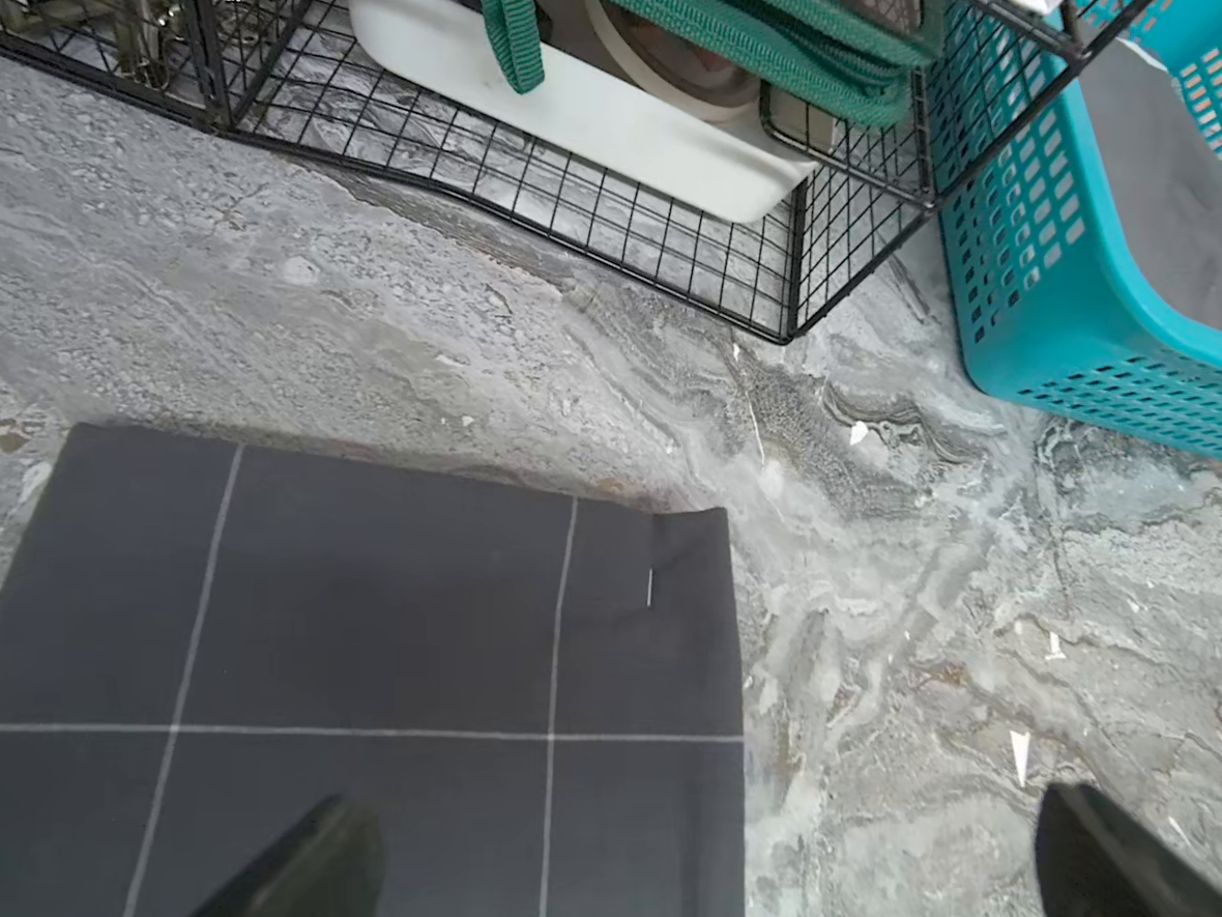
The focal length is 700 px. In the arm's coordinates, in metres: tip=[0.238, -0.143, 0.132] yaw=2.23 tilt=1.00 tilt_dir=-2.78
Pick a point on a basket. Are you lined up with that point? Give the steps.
Basket: at (1074, 341)
Going straight down, the gripper lands at: (547, 796)
Gap right in the picture ≈ 0.174 m
Gap up in the picture ≈ 0.143 m
Picture right, in the arm's axes = (cos(yaw), sin(yaw)) = (cos(2.23), sin(2.23)) = (-0.612, 0.790)
Picture up, in the arm's axes = (-sin(yaw), cos(yaw)) = (-0.790, -0.612)
Move = gap right × picture right + gap up × picture up = 0.174 × (-0.612, 0.790) + 0.143 × (-0.790, -0.612) = (-0.219, 0.050) m
Goal = tip + move = (0.238, -0.143) + (-0.219, 0.050) = (0.019, -0.093) m
Distance to move = √((-0.219)² + 0.050²) = 0.225 m
Lined up (within 0.02 m)? 0.225 ≥ 0.02, so no
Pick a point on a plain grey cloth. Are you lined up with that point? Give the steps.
Plain grey cloth: at (1198, 241)
Going straight down, the gripper lands at: (547, 796)
Gap right in the picture ≈ 0.327 m
Gap up in the picture ≈ 0.252 m
Picture right, in the arm's axes = (cos(yaw), sin(yaw)) = (cos(2.23), sin(2.23)) = (-0.612, 0.790)
Picture up, in the arm's axes = (-sin(yaw), cos(yaw)) = (-0.790, -0.612)
Move = gap right × picture right + gap up × picture up = 0.327 × (-0.612, 0.790) + 0.252 × (-0.790, -0.612) = (-0.399, 0.104) m
Goal = tip + move = (0.238, -0.143) + (-0.399, 0.104) = (-0.161, -0.039) m
Distance to move = √((-0.399)² + 0.104²) = 0.412 m
Lined up (within 0.02 m)? 0.412 ≥ 0.02, so no
